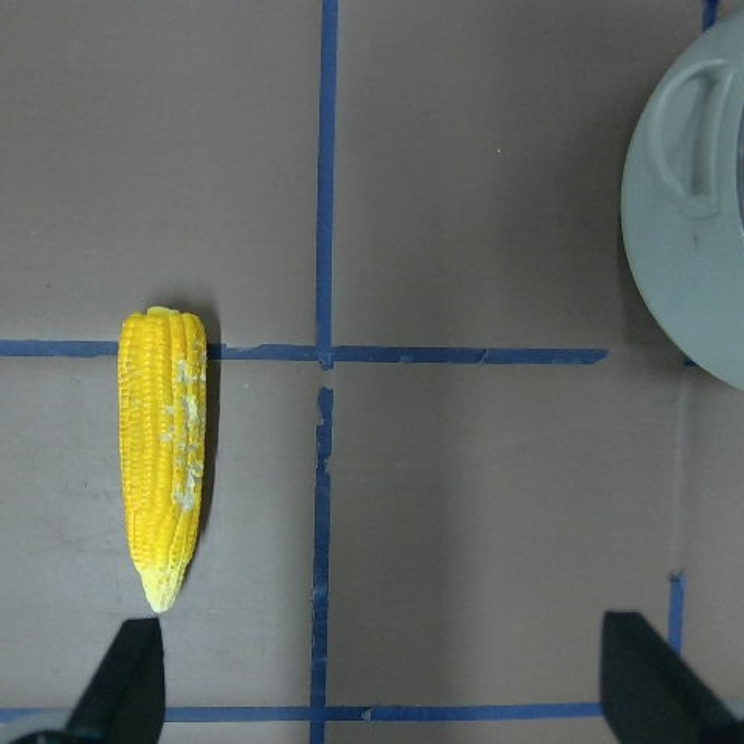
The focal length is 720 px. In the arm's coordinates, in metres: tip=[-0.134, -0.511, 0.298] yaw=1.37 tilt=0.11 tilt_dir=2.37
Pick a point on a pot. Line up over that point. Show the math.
Pot: pixel (727, 217)
Going straight down, the gripper lands at: (315, 455)
Gap right in the picture ≈ 0.197 m
Gap up in the picture ≈ 0.126 m
Picture right, in the arm's axes = (cos(yaw), sin(yaw)) = (cos(1.37), sin(1.37)) = (0.199, 0.980)
Picture up, in the arm's axes = (-sin(yaw), cos(yaw)) = (-0.980, 0.199)
Move = gap right × picture right + gap up × picture up = 0.197 × (0.199, 0.980) + 0.126 × (-0.980, 0.199) = (-0.084, 0.218) m
Goal = tip + move = (-0.134, -0.511) + (-0.084, 0.218) = (-0.218, -0.293) m
Distance to move = √((-0.084)² + 0.218²) = 0.234 m
Lined up before moving (within 0.02 m)? 0.234 ≥ 0.02, so no
